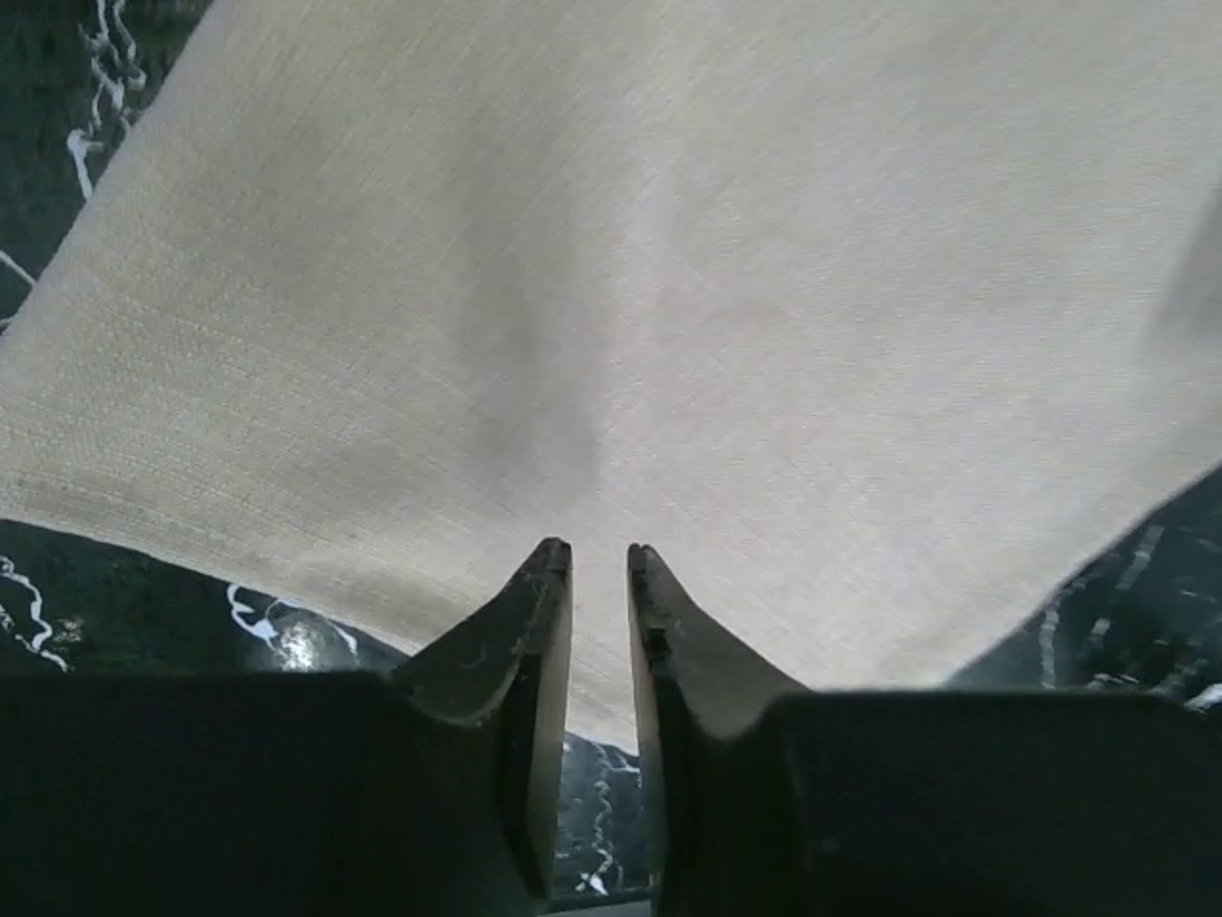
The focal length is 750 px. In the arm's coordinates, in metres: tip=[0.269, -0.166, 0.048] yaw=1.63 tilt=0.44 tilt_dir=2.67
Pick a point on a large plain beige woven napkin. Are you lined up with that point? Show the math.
Large plain beige woven napkin: at (808, 297)
Spot straight below the gripper: (573, 479)
Offset right in the image ≈ 0.053 m
Offset up in the image ≈ 0.043 m
Image right, in the arm's axes = (cos(yaw), sin(yaw)) = (cos(1.63), sin(1.63)) = (-0.059, 0.998)
Image up, in the arm's axes = (-sin(yaw), cos(yaw)) = (-0.998, -0.059)
Move = offset right × image right + offset up × image up = 0.053 × (-0.059, 0.998) + 0.043 × (-0.998, -0.059) = (-0.046, 0.050) m
New position = tip + move = (0.269, -0.166) + (-0.046, 0.050) = (0.223, -0.116) m
Distance to move = √((-0.046)² + 0.050²) = 0.068 m
Lined up (within 0.02 m)? 0.068 ≥ 0.02, so no
